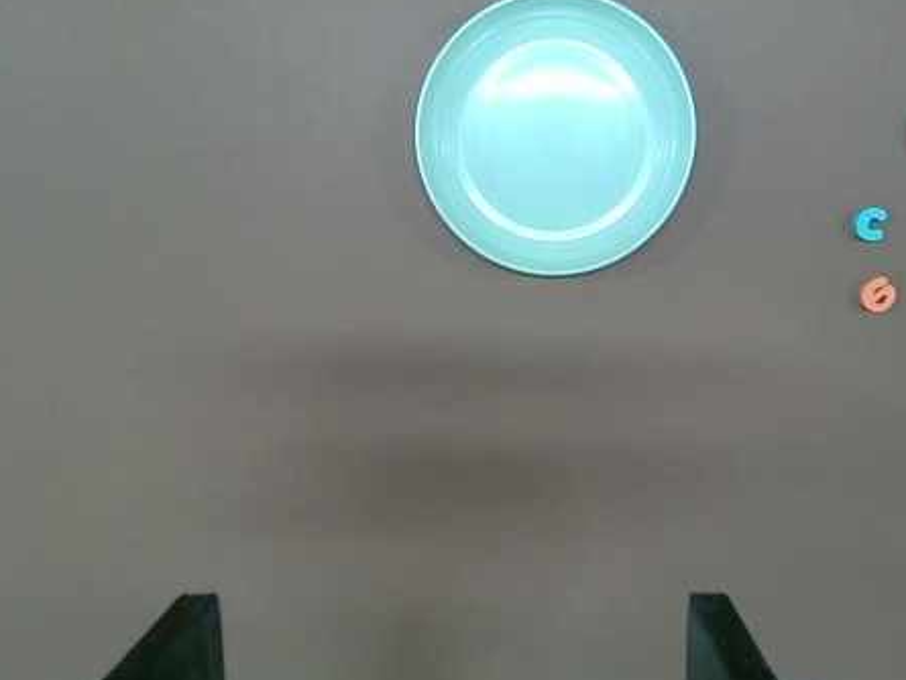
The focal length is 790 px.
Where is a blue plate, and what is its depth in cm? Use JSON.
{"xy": [556, 110], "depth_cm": 56.7}
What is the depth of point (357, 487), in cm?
63.1
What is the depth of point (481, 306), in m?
0.603
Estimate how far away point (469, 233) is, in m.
0.573
